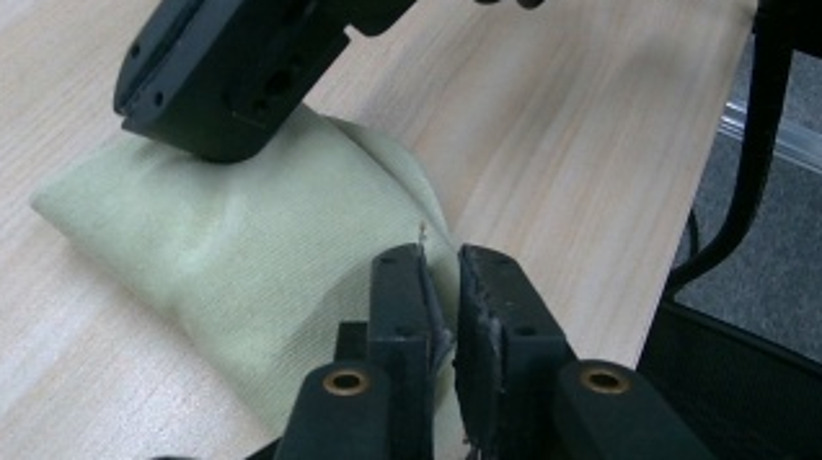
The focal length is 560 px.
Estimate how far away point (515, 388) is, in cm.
6.8
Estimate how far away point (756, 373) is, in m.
0.31
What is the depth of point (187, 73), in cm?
9.4
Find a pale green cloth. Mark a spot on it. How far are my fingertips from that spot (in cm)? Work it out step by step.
Where the fingertips would meet: pixel (443, 290), depth ≈ 11.4 cm
Pale green cloth: pixel (241, 244), depth ≈ 10.8 cm
Forward = object depth − fingertip depth = 10.8 − 11.4 = -0.6 cm
Right of the fingertips ≈ -3.9 cm
Down from the fingertips ≈ -0.9 cm
Straight-line distance = √(forward² + right² + down²) = √((-0.6)² + (-3.9)² + (-0.9)²) = 4.0 cm
